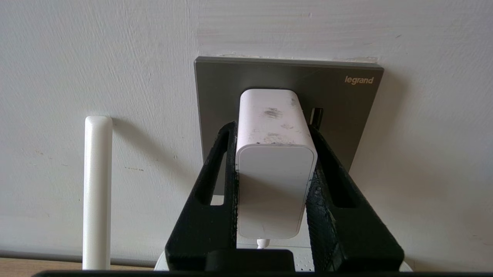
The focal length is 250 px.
Sliding the white adapter @ x=275, y=161 over to the dark grey wall socket @ x=339, y=100 would move it in the image in this vertical direction: up.
To be horizontally centred in the photo, the dark grey wall socket @ x=339, y=100 would need to move left.
